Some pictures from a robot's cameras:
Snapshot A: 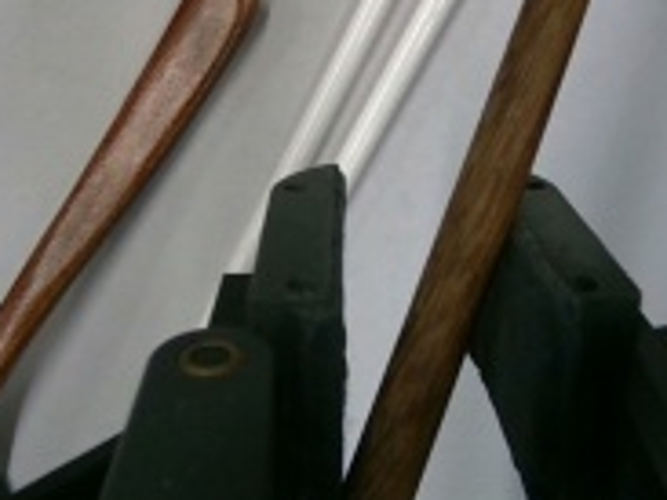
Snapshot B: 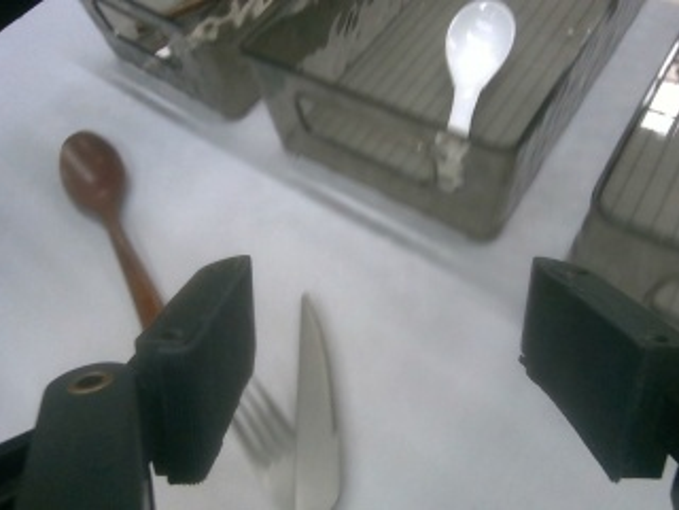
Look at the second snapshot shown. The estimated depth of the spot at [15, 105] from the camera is 37.2 centimeters.
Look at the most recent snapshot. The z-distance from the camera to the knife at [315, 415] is 21.1 centimeters.
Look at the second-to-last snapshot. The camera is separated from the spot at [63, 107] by 17.5 centimeters.
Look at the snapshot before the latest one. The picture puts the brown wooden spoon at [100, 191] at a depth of 16.8 centimeters.
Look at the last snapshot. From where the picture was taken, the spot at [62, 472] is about 4.9 centimeters away.
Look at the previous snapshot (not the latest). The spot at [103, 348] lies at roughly 17.2 centimeters from the camera.
